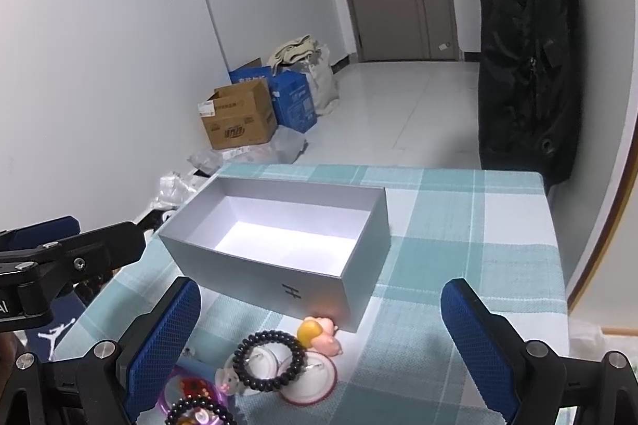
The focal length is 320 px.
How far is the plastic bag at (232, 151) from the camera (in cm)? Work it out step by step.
Real span ≈ 50.9 cm
Edges: (188, 158), (306, 141)
Apparent span = sqrt((306 - 188)^2 + (158 - 141)^2) = 119 px
Distance = focal length * real span / apparent span = 320 * 50.9 / 119 = 136.9 cm
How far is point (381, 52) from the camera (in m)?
2.431
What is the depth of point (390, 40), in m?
2.328
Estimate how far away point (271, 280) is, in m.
0.214
